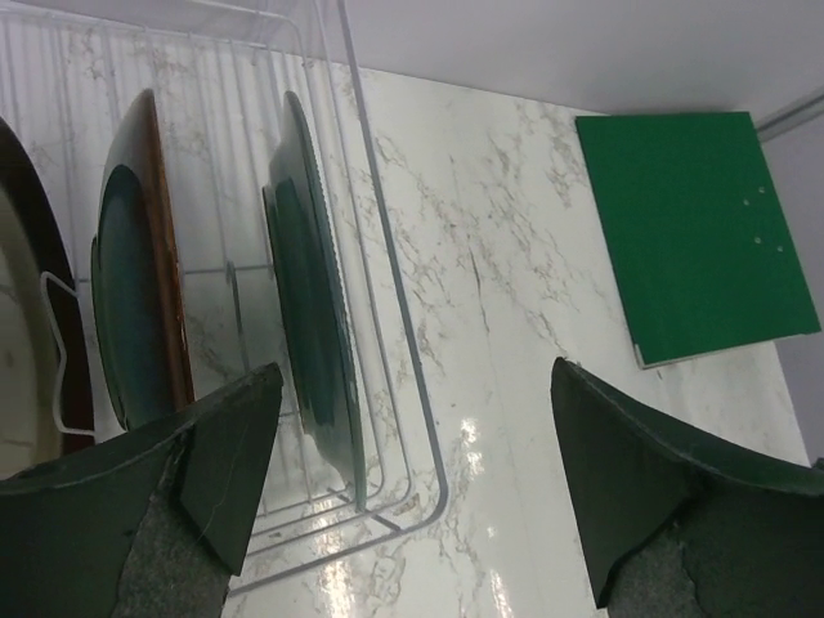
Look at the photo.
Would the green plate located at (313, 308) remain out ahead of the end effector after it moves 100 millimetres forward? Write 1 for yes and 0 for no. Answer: 0
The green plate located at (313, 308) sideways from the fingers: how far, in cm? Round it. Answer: left: 4
